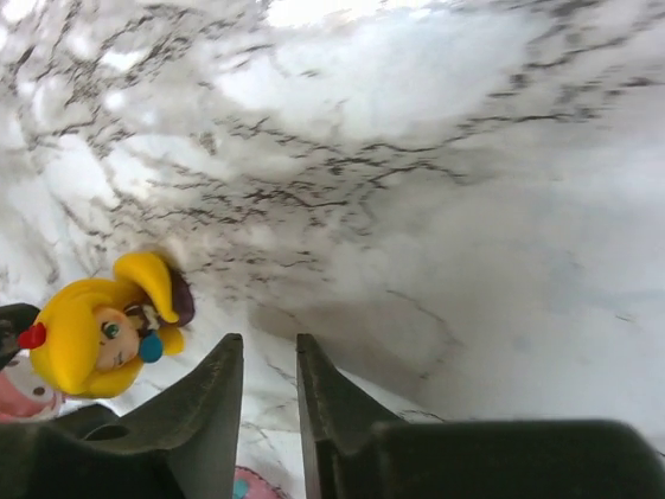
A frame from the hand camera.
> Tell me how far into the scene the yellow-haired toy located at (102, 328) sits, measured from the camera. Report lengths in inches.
5.8 inches
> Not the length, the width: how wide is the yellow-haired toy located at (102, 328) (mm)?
36 millimeters
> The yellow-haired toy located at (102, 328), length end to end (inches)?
2.3 inches
